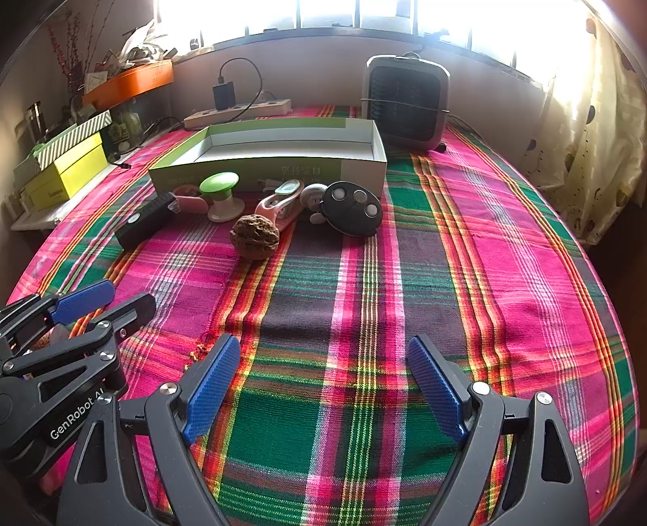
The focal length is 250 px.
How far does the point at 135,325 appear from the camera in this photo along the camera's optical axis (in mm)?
106

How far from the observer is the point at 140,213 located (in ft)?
0.563

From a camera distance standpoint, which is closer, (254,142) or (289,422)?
(289,422)

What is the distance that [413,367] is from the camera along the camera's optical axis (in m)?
0.104

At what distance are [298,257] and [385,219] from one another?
0.259 ft

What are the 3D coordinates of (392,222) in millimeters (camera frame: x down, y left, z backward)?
(-38, -55, -188)

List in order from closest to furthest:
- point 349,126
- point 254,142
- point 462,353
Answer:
point 462,353 < point 349,126 < point 254,142

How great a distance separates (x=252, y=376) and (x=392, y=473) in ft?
0.261

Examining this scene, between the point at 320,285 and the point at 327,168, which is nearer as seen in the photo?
the point at 320,285

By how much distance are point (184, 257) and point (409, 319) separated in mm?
159

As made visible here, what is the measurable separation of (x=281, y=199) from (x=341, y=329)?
0.108 meters

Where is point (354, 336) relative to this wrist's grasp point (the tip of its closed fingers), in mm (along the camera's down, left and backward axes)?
(-3, -16, 5)

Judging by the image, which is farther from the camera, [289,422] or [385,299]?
[385,299]

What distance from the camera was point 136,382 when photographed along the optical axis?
10.0 centimetres

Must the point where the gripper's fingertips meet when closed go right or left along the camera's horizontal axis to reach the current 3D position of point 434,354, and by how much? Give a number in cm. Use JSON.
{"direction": "right", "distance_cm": 4.5}

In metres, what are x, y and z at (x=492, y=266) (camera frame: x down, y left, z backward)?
(-0.003, -0.129, -0.155)

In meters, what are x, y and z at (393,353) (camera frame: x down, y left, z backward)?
(0.041, -0.036, -0.117)

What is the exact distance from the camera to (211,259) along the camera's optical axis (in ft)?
0.536

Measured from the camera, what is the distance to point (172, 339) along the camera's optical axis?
12.1 centimetres

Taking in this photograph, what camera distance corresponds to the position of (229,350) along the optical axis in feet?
0.334

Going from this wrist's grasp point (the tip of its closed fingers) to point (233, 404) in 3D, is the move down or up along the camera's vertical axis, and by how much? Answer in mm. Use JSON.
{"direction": "down", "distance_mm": 26}

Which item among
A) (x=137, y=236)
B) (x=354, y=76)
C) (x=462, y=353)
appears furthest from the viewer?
(x=354, y=76)

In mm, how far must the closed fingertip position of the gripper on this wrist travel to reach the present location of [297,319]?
18

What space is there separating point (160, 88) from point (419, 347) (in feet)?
2.610

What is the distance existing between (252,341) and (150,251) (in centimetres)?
12.9

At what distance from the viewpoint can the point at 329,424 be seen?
0.308ft

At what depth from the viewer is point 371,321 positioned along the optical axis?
0.426 ft
